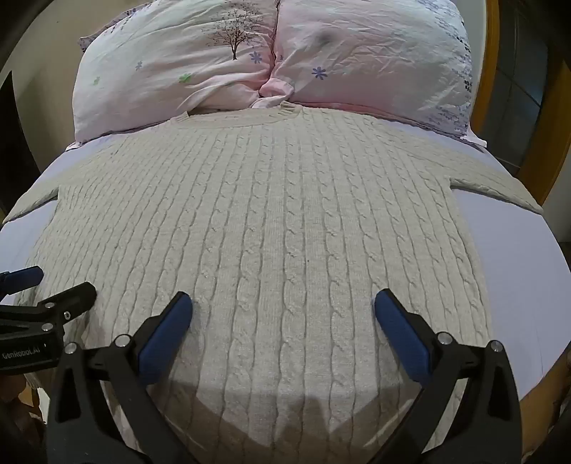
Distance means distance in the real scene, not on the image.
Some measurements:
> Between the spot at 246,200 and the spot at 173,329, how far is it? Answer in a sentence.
The straight-line distance between the spot at 173,329 and the spot at 246,200 is 10.6 cm.
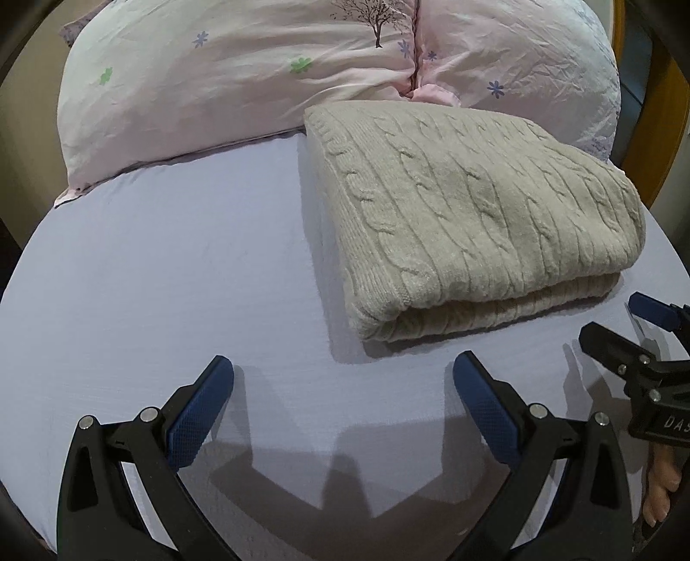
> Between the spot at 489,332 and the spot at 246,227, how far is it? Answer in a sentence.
The straight-line distance between the spot at 246,227 and the spot at 489,332 is 17.1 cm.
